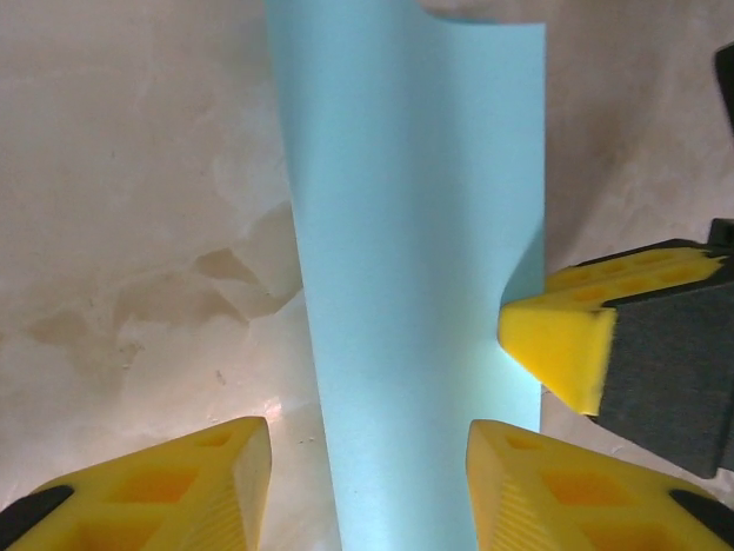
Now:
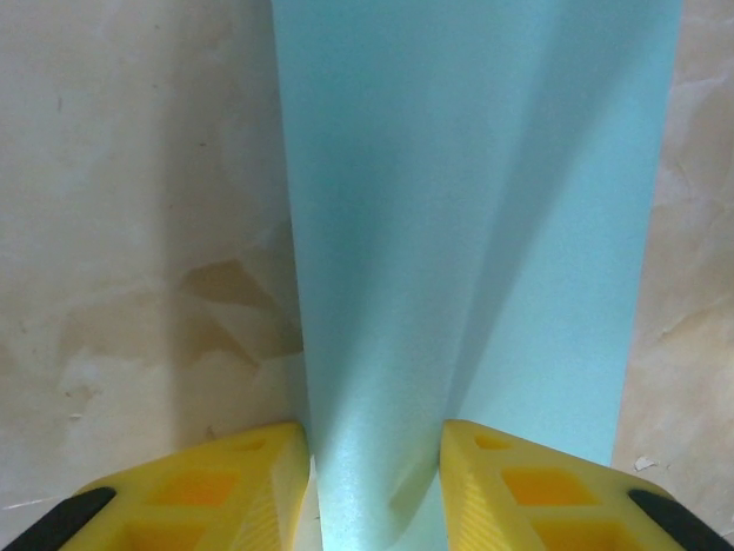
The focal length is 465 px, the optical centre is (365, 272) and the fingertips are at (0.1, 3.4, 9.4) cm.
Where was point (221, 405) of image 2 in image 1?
[225, 355]
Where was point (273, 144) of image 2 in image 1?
[246, 170]
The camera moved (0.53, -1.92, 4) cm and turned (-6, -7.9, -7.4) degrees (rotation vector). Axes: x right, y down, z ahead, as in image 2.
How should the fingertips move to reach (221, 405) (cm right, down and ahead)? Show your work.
Same point in image 1: (225, 355)
Lens distortion: small
Corrected for the turn = (225, 355) rotated by (6, 7.9, 7.4) degrees = (288, 290)
Shift in y = 290 − 405 = -115 px
Pixels from centre = 290 − 272 = 18 px
Depth = (focal length × move down − pixels from centre × move ahead) ÷ shift = (465 × (-1.92) − 18 × 4) ÷ (-115) = (-892.8 − 72) ÷ (-115) = -964.8 ÷ (-115) = 8.4 cm
Right of the camera = (x − centre x) × depth ÷ focal length = (221 − 365) × 8.4 ÷ 465 = -2.6 cm
Down from the camera = (y − centre y) × depth ÷ focal length = (405 − 272) × 8.4 ÷ 465 = 2.4 cm
From the fingertips = (right, down, depth) − fingertips = (-2.6, 2.4, 8.4) − (0.1, 3.4, 9.4) = (-2.7, -1.0, -1.0) cm
Between the fingers? maybe
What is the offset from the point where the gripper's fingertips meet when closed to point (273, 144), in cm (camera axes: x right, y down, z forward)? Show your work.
Same point in image 1: (246, 170)
Lens distortion: small
Corrected for the turn = (246, 170) rotated by (6, 7.9, 7.4) degrees = (327, 110)
Shift in x = 327 − 273 = 54 px
Pixels from centre = 327 − 365 = -38 px
Depth = (focal length × move right − pixels from centre × move ahead) ÷ shift = (465 × 0.53 − (-38) × 4) ÷ 54 = (246.45 − (-152)) ÷ 54 = 398.45 ÷ 54 = 7.4 cm
Right of the camera = (x − centre x) × depth ÷ focal length = (273 − 365) × 7.4 ÷ 465 = -1.5 cm
Down from the camera = (y − centre y) × depth ÷ focal length = (144 − 272) × 7.4 ÷ 465 = -2.0 cm
From the fingertips = (right, down, depth) − fingertips = (-1.5, -2.0, 7.4) − (0.1, 3.4, 9.4) = (-1.6, -5.4, -2.0) cm
Between the fingers? no
